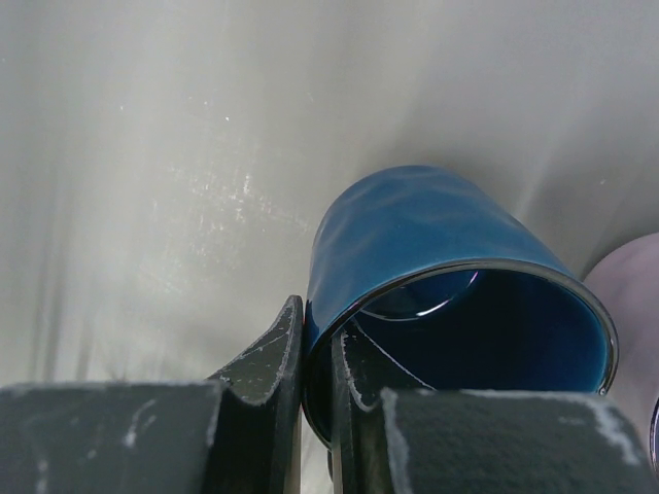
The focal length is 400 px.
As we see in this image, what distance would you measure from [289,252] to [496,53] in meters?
0.133

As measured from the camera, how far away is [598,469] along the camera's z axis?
0.099 feet

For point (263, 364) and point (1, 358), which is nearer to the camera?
point (263, 364)

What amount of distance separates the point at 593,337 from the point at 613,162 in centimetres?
9.1

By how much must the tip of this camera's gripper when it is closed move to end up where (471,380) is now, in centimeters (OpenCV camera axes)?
(5.8, 3.0, 0.5)

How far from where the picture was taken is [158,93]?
0.212 metres

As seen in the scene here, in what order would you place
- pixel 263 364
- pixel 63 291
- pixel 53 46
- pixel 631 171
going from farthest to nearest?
pixel 63 291
pixel 53 46
pixel 631 171
pixel 263 364

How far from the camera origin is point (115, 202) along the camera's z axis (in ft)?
0.766

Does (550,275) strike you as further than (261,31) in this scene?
No

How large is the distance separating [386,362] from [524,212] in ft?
0.419

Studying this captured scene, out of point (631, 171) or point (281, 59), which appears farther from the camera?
point (281, 59)

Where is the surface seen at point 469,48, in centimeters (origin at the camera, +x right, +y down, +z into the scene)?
(6.0, -8.7, 17.2)

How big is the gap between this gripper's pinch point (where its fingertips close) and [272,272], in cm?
7.5

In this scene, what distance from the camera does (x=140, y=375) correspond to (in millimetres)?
257

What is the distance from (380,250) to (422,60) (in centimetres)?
11.0

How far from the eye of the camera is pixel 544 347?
13.8cm

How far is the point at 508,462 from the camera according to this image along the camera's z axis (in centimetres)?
3.0

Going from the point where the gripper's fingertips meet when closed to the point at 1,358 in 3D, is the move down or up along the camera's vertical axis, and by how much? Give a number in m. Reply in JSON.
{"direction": "down", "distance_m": 0.058}

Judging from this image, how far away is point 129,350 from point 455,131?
23.1 cm

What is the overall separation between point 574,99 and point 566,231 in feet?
0.184

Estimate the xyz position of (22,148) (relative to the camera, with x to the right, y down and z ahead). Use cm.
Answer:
(-18.6, -6.2, 24.2)

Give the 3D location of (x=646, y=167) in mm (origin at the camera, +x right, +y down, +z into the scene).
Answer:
(132, -35, 166)

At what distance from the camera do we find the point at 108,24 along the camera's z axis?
0.691 ft

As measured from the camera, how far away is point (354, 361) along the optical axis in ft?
0.286

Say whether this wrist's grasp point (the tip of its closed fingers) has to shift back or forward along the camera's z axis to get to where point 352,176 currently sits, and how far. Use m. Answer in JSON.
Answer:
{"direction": "forward", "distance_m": 0.048}

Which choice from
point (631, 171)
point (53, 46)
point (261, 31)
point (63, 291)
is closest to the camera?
point (631, 171)

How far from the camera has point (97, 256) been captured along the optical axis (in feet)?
0.805
